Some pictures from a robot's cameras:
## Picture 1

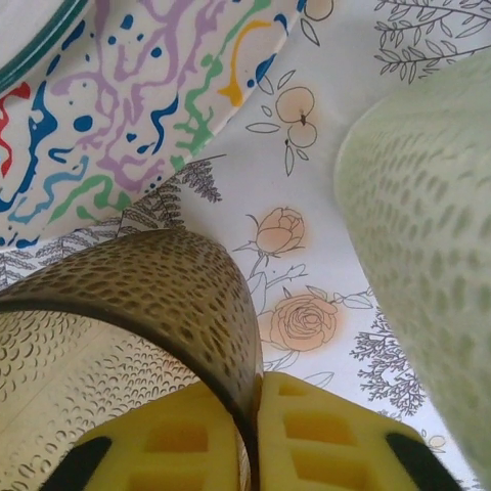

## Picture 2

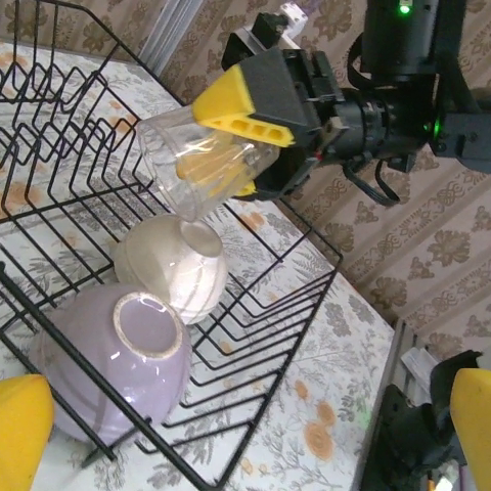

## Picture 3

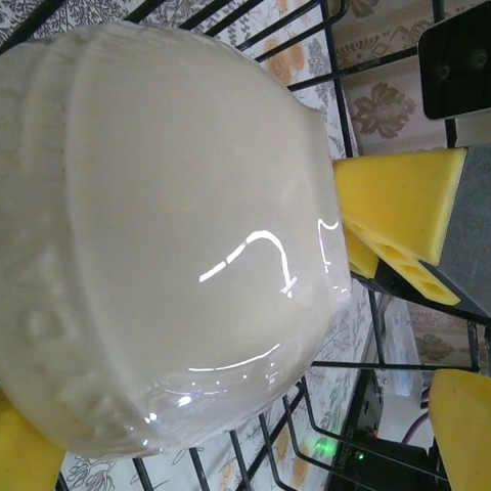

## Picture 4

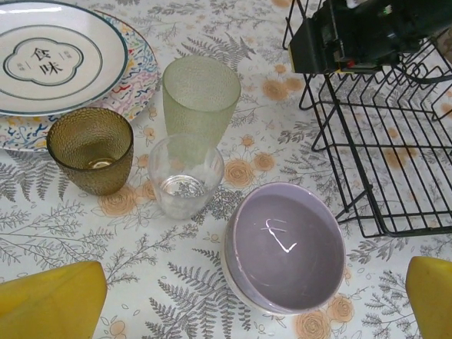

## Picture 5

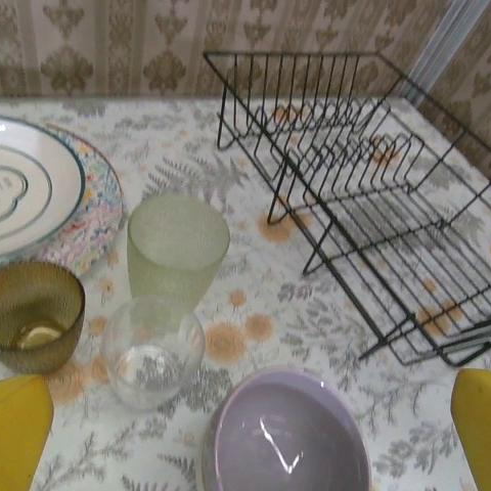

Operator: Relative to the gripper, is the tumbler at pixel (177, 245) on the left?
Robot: yes
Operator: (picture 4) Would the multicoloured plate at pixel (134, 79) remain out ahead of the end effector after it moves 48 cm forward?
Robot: no
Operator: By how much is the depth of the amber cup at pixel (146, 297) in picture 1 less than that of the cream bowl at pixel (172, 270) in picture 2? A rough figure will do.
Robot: 27 cm
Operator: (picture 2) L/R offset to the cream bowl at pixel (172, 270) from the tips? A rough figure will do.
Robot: 6 cm to the left
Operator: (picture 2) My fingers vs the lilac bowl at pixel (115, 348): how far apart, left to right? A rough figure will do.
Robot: 8 cm to the left
